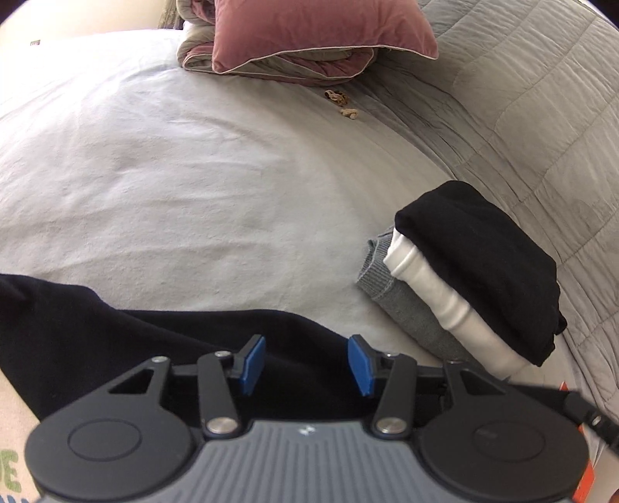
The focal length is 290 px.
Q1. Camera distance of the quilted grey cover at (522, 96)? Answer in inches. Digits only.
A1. 14.0

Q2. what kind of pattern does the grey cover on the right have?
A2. it has stitched quilting lines running across it.

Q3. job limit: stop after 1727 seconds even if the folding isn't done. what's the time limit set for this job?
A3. 1727 seconds

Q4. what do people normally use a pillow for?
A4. resting their head on

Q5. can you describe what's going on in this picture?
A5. a gripper with blue-tipped fingers is over some dark fabric spread out on a bed. a small stack of folded clothes sits to the right, and there's a cushion on a rolled-up blanket at the top.

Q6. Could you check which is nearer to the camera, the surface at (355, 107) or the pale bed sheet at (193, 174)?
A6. pale bed sheet at (193, 174)

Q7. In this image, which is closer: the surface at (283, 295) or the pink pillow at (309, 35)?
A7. surface at (283, 295)

